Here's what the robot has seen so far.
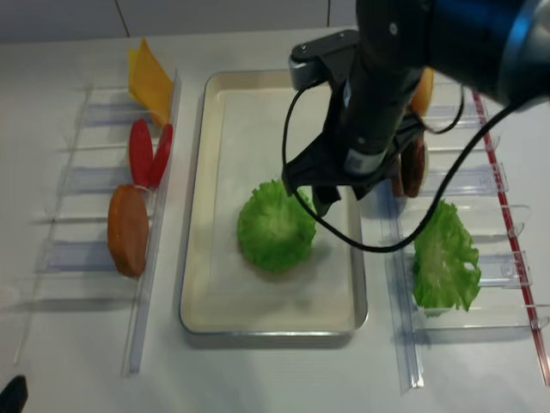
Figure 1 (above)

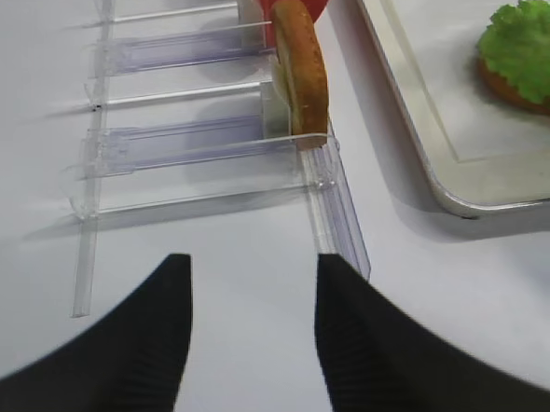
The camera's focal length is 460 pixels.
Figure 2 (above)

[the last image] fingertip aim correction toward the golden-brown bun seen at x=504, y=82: Right 17.2 cm and up 1.9 cm
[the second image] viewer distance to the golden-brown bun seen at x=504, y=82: 31.2 cm
